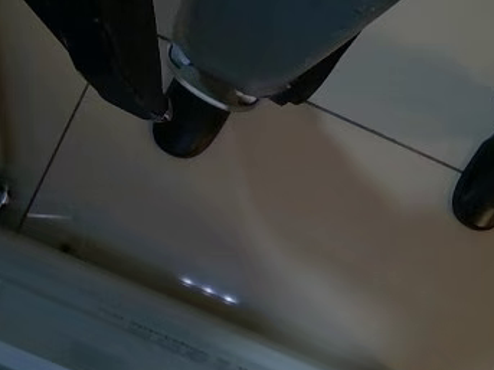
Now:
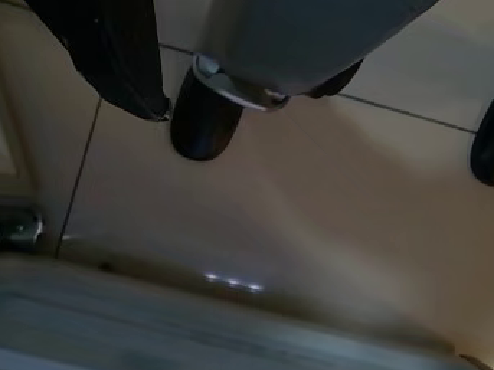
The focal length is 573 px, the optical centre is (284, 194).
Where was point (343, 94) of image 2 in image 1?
[329, 111]
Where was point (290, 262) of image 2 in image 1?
[253, 274]
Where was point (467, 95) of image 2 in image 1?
[458, 134]
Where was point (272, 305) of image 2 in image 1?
[226, 314]
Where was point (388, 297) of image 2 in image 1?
[348, 325]
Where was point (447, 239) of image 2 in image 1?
[416, 275]
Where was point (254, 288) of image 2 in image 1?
[213, 295]
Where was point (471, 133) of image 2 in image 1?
[457, 171]
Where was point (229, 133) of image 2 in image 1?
[213, 134]
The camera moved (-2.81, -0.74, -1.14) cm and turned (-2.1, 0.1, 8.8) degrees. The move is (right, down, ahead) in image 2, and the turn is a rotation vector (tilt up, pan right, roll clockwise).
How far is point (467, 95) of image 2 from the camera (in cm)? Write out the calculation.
Match in image 1: (458, 134)
Lens distortion: small
Corrected for the turn = (458, 134) rotated by (2.1, -0.1, -8.8) degrees = (445, 87)
Shift in x = 445 − 467 = -22 px
Pixels from centre = 445 − 284 = 161 px
Depth = (focal length × move right − pixels from centre × move ahead) / shift = (573 × (-2.81) − 161 × (-1.14)) / (-22) = (-1610.13 − (-183.54)) / (-22) = -1426.59 / (-22) = 64.8 cm
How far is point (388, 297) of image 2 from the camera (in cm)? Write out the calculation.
Match in image 1: (348, 325)
Lens distortion: small
Corrected for the turn = (348, 325) rotated by (2.1, -0.1, -8.8) degrees = (364, 292)
Shift in x = 364 − 388 = -24 px
Pixels from centre = 364 − 284 = 80 px
Depth = (focal length × move right − pixels from centre × move ahead) / shift = (573 × (-2.81) − 80 × (-1.14)) / (-24) = (-1610.13 − (-91.2)) / (-24) = -1518.93 / (-24) = 63.3 cm
